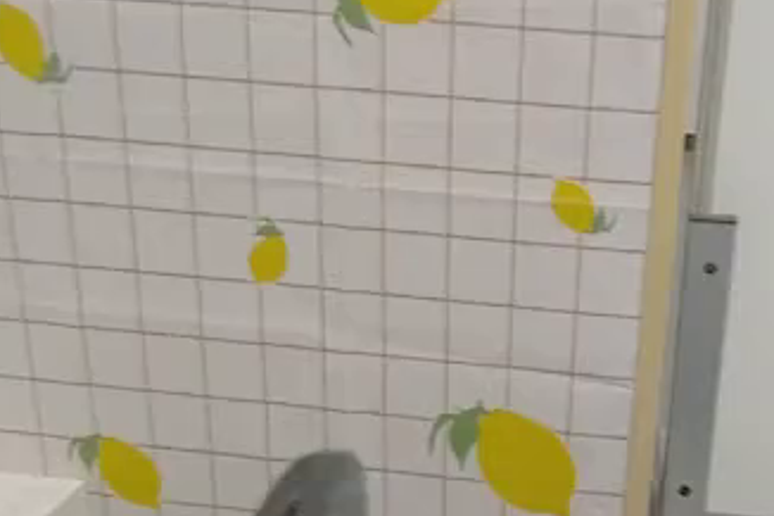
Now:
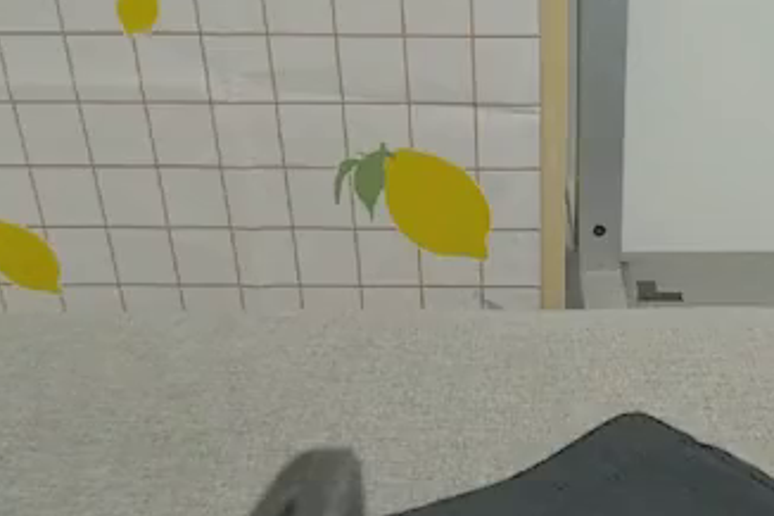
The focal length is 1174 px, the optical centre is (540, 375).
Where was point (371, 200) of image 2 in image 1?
[462, 453]
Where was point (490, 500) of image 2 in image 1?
out of view
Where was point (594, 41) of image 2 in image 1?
[695, 314]
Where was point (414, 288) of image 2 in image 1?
out of view
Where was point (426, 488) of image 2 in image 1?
out of view
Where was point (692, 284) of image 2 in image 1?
out of view
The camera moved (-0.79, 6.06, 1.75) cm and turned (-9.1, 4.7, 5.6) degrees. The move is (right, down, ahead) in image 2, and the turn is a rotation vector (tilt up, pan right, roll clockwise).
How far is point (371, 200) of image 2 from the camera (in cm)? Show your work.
Match in image 1: (462, 453)
Lens distortion: small
Corrected for the turn = (462, 453) rotated by (9.1, -4.7, -5.6) degrees = (363, 278)
Shift in y = 278 - 200 = 78 px
Pixels from centre = 278 - 375 = -97 px
Depth = (focal length × move down - pixels from centre × move ahead) / shift = (1174 × 6.06 - (-97) × 1.75) / 78 = (7114.44 - (-169.75)) / 78 = 7284.19 / 78 = 93.4 cm
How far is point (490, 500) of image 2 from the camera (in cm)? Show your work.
Match in image 1: out of view, so can't triangulate
Depth ≈ 30.7 cm
